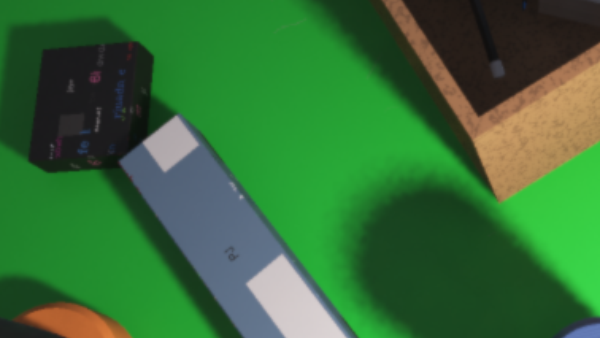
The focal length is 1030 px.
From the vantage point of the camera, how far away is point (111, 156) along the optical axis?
2.194ft

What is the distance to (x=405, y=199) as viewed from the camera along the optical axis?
2.069 ft

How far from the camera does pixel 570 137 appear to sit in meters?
0.573

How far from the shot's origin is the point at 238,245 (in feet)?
2.013

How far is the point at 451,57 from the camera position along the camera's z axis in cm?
64.6

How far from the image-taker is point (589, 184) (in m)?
0.600

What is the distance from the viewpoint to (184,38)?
709 mm
